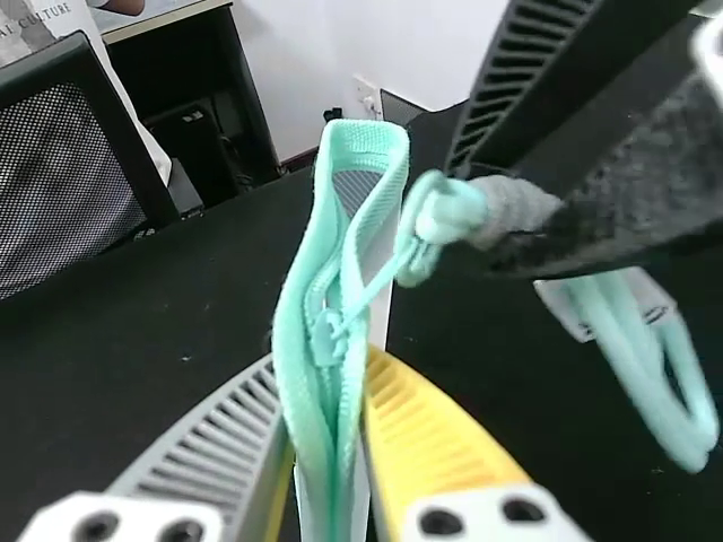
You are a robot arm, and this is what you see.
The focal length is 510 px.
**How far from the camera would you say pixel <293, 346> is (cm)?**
10.9 cm.

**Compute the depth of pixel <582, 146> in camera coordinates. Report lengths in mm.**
492 mm.

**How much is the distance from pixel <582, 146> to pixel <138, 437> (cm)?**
45.5 cm.

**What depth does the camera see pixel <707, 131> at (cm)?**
7.5 cm.

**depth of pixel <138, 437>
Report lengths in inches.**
13.7 in.

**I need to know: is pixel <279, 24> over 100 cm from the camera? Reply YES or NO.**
YES.

